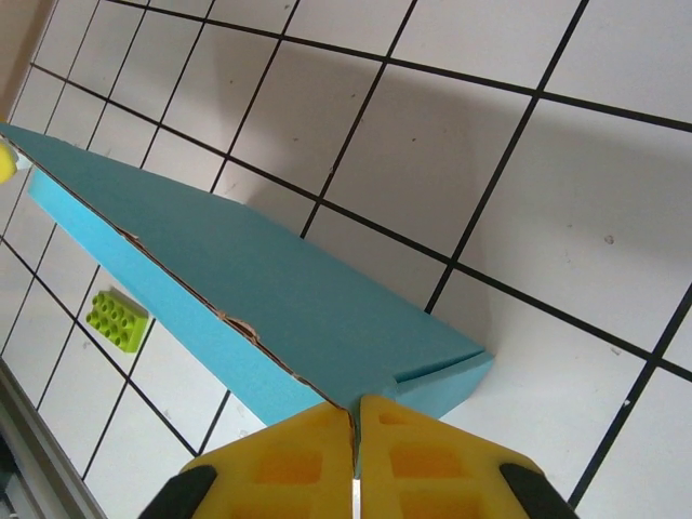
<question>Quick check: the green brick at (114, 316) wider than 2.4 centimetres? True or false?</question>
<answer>True.</answer>
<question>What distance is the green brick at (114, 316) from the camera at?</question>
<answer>35.4 centimetres.</answer>
